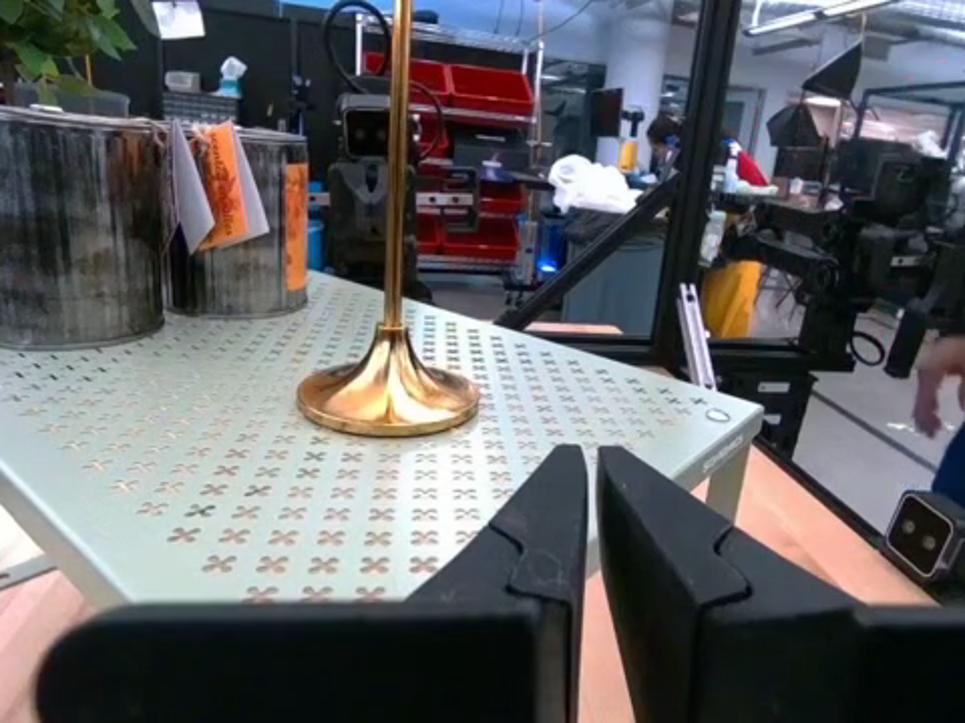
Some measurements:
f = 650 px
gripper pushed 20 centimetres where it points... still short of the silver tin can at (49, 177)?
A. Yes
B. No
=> B
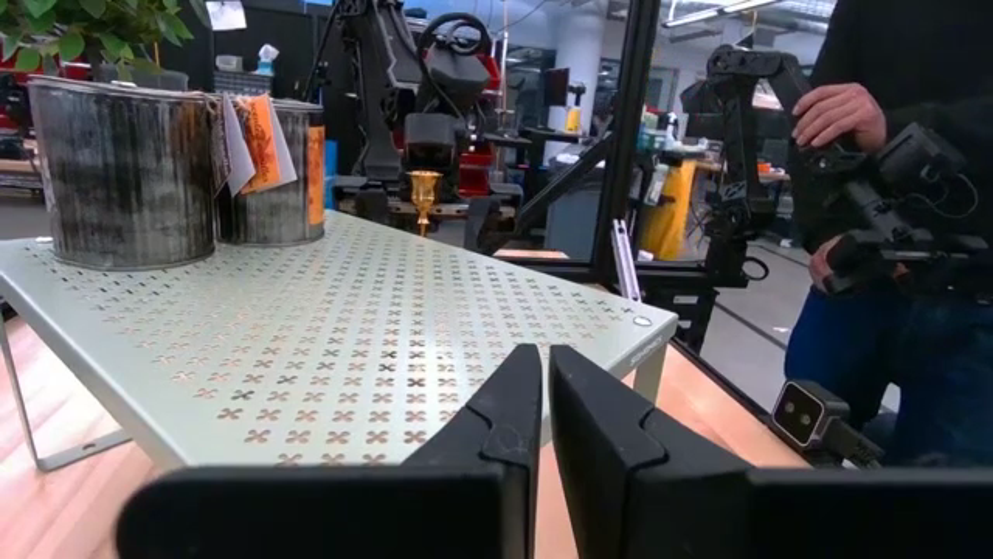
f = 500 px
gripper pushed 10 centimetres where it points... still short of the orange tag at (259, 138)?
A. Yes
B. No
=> A
